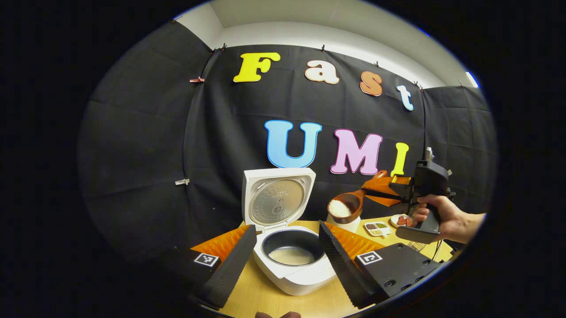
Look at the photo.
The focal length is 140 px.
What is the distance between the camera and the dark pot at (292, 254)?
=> 40.1 centimeters or so.
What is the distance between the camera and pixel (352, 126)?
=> 78.6 centimeters or so.
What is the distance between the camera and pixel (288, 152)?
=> 78.6 centimeters or so.
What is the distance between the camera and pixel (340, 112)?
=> 77.7 centimeters or so.
